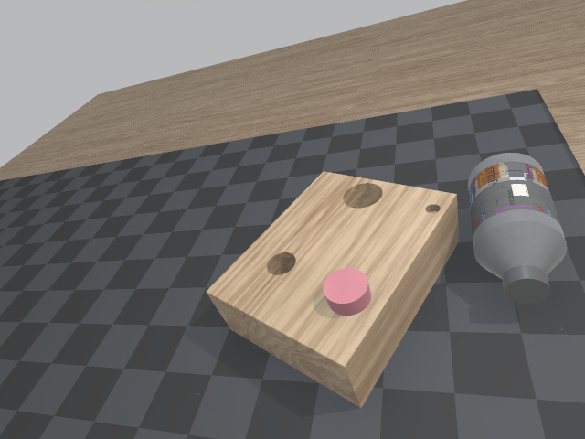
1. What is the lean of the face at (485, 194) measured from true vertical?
Roughly 50°.
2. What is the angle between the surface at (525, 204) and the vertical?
Roughly 80°.
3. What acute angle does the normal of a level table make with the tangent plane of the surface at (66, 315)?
Roughly 90°.
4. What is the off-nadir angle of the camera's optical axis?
Roughly 53°.
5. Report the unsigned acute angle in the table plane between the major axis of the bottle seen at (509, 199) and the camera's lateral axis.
Roughly 74°.
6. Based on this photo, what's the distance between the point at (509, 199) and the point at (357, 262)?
Roughly 5 inches.
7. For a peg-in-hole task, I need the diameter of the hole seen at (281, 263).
Roughly 1 inch.
